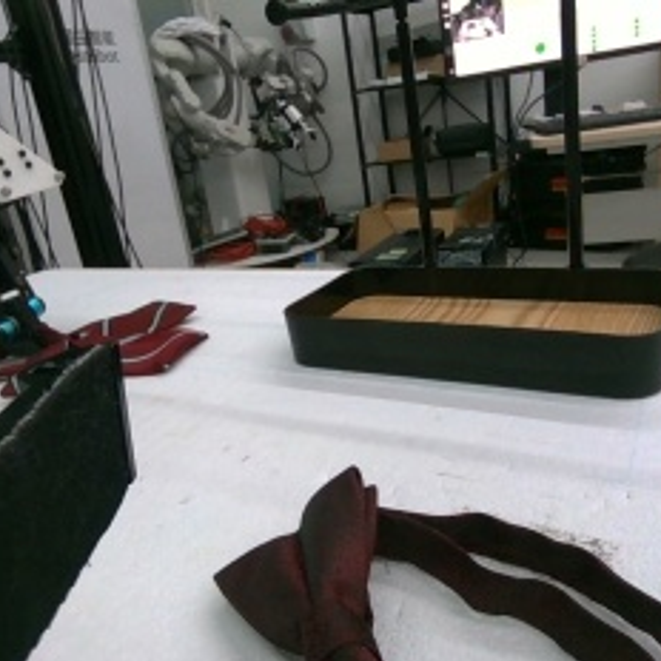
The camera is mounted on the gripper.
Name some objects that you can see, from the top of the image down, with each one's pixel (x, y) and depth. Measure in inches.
- cardboard box: [431, 66], 118.0 in
- cardboard box: [388, 149], 126.5 in
- cardboard box: [397, 215], 108.6 in

